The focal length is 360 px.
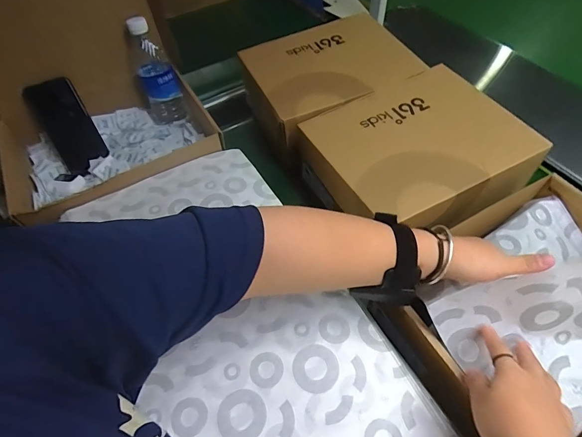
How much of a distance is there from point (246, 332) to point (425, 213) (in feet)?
0.930

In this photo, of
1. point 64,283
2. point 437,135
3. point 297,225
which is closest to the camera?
point 64,283

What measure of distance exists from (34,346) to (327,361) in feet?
0.922

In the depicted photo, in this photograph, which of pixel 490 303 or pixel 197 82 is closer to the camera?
pixel 490 303

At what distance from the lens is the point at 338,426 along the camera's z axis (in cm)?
34.4

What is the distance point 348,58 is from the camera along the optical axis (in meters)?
0.709

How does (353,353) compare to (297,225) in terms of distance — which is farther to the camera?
(353,353)

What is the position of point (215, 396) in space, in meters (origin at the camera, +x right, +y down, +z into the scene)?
(-0.078, 0.181, 0.362)

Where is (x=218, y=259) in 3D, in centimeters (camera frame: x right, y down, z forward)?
(-5.5, 3.1, 27.2)

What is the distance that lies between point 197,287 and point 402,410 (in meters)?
0.248

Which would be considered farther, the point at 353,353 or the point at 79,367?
the point at 353,353

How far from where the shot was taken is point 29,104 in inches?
21.02

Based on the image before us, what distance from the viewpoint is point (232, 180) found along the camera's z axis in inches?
20.76

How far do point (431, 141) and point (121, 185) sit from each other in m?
0.459

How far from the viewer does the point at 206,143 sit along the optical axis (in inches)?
21.11

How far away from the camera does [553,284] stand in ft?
1.117

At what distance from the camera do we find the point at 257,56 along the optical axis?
0.676m

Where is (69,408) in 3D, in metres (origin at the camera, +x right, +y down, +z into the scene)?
(-0.114, 0.097, 0.182)

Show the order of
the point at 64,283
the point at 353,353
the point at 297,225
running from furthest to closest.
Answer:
the point at 353,353, the point at 297,225, the point at 64,283

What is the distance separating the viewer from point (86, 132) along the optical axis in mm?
591

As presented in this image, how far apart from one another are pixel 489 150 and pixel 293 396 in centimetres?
42.8

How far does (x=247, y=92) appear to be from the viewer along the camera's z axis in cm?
85.9

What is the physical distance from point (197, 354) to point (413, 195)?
347mm
